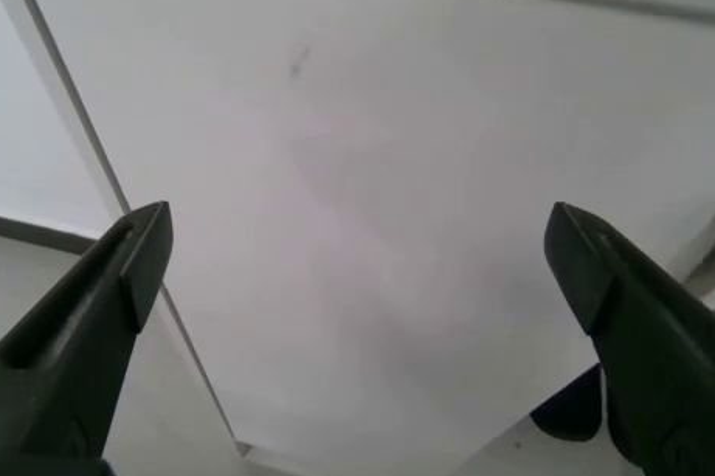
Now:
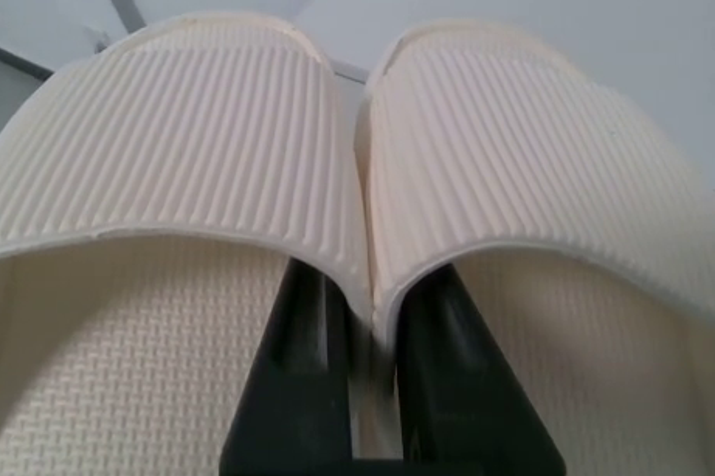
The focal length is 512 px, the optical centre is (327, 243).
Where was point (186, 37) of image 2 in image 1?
out of view
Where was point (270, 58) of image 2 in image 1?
out of view
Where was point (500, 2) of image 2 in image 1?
out of view
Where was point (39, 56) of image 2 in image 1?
out of view
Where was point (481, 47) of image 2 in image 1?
out of view
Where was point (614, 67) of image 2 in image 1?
out of view
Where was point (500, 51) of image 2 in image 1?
out of view
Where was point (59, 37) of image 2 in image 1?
out of view
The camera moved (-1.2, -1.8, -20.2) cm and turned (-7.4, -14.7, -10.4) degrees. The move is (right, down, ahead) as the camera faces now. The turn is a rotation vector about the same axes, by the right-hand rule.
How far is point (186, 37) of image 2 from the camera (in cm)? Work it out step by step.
Match in image 1: out of view, so can't triangulate
Depth ≈ 17.8 cm
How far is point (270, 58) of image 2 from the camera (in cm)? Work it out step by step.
Match in image 1: out of view, so can't triangulate
Depth ≈ 15.1 cm
